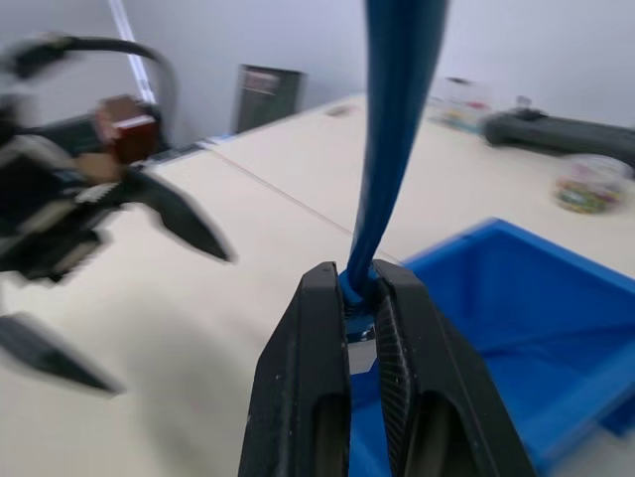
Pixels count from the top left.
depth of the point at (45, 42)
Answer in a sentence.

Relative to the camera, the point at (45, 42) sits at a depth of 175 millimetres.

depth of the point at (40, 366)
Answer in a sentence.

Relative to the camera, the point at (40, 366) sits at a depth of 186 millimetres.

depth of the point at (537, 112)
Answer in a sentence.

Relative to the camera, the point at (537, 112) sits at a depth of 581 millimetres.

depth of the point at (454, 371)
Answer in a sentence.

Relative to the camera, the point at (454, 371) sits at a depth of 62 millimetres.

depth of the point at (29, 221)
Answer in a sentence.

Relative to the camera, the point at (29, 221) sits at a depth of 174 millimetres.

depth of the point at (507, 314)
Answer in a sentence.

Relative to the camera, the point at (507, 314) sits at a depth of 274 millimetres.

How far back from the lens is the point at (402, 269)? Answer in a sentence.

From where the picture was taken, the point at (402, 269) is about 88 millimetres away.

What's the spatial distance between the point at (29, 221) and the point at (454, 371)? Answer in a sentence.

Measured in 3D, the distance from the point at (29, 221) to the point at (454, 371) is 190 millimetres.

